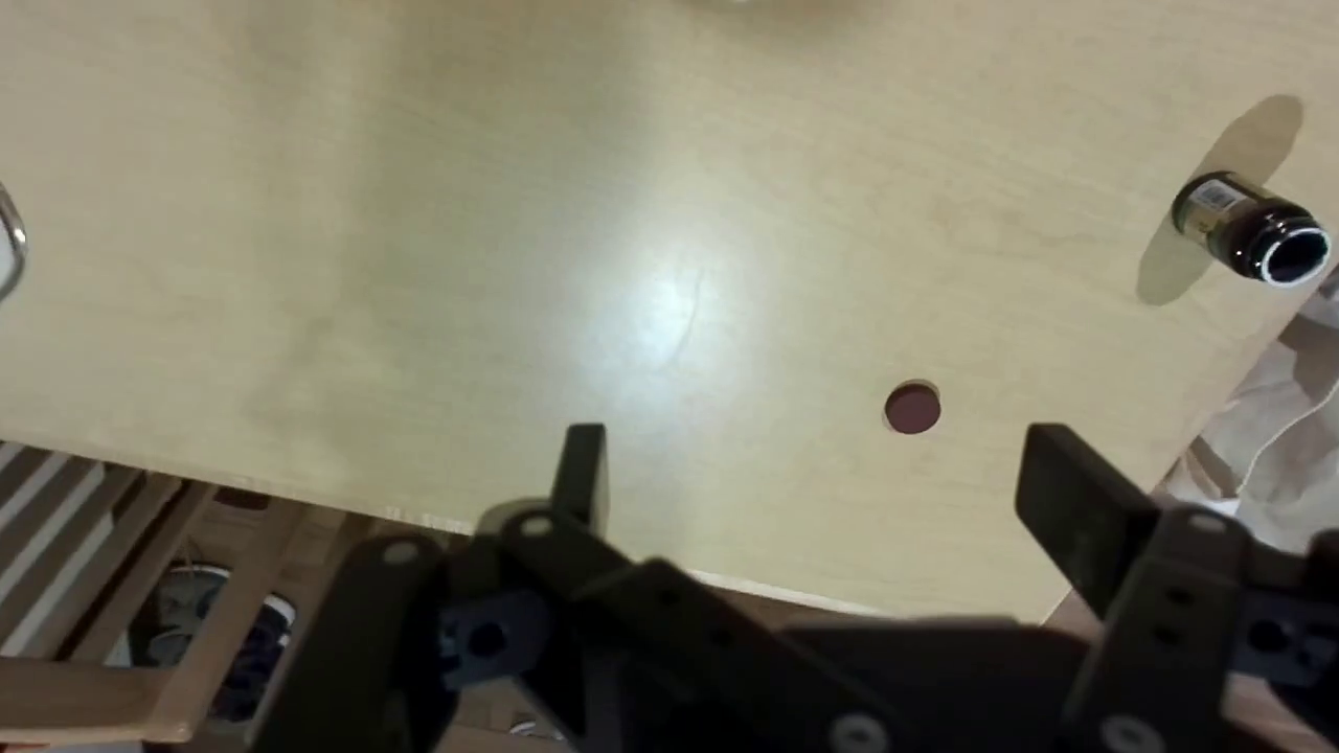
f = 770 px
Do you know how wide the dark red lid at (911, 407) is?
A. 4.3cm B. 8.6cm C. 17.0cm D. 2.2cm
A

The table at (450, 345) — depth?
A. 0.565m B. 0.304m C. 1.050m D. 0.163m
A

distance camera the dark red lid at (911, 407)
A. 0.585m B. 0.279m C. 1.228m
A

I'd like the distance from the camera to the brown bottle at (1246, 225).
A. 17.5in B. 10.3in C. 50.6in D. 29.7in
A

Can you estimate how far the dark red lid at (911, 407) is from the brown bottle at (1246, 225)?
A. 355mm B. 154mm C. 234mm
C

